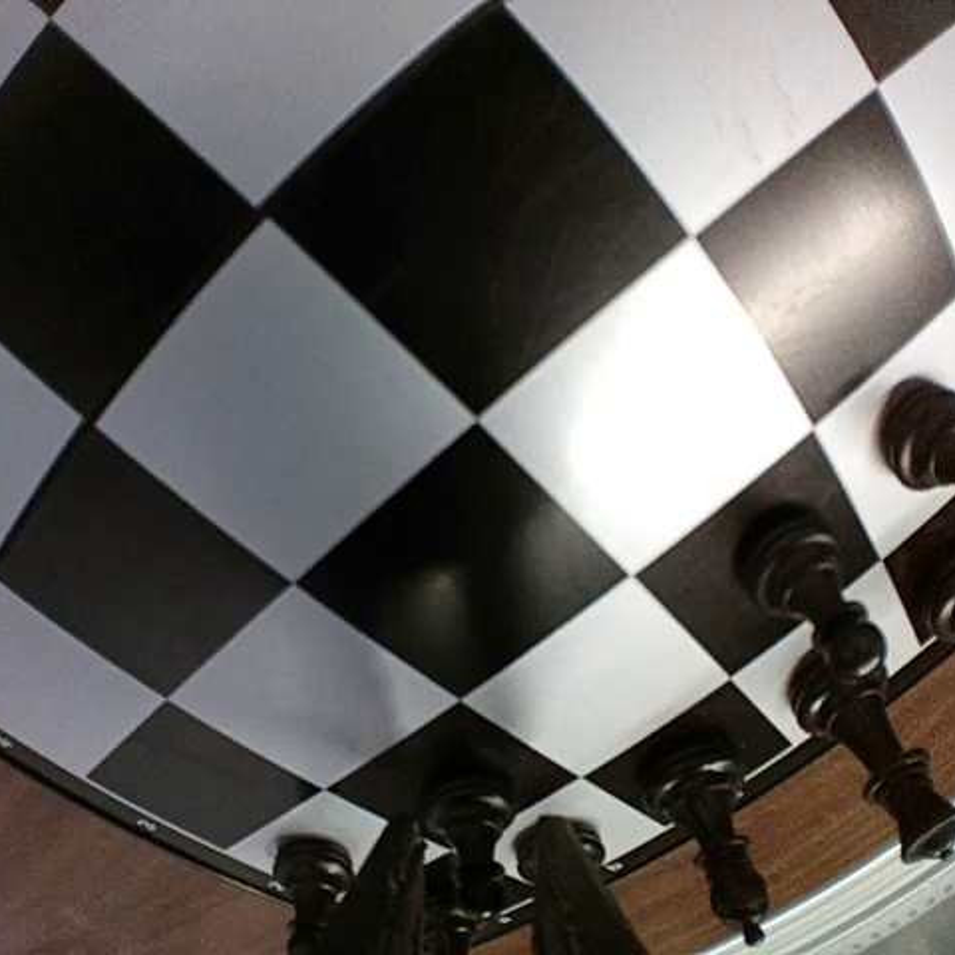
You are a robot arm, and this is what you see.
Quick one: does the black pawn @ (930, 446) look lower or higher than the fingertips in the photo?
The black pawn @ (930, 446) is higher in the photo.
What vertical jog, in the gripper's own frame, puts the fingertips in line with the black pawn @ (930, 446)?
Go 6.1 cm up.
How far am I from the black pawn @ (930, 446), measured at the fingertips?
Close to 8.7 cm.
